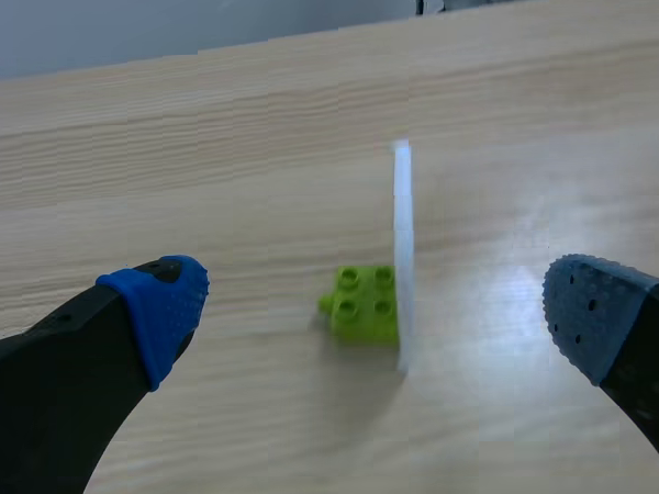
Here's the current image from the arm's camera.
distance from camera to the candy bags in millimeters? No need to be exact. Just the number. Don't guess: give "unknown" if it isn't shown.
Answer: unknown
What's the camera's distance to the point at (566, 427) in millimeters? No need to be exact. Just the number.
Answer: 178
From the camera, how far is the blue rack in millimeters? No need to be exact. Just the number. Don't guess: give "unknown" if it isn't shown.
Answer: unknown
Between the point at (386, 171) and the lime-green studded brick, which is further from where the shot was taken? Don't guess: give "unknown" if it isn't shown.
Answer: point at (386, 171)
